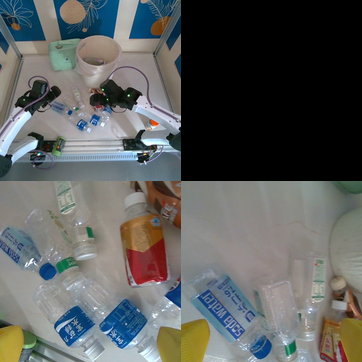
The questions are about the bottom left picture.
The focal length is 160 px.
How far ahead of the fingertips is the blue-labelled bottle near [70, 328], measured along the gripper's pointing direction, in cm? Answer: About 12.4 cm.
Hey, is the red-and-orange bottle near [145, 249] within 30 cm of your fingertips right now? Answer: Yep.
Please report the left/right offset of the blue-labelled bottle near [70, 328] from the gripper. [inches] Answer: Left: 1.2 in.
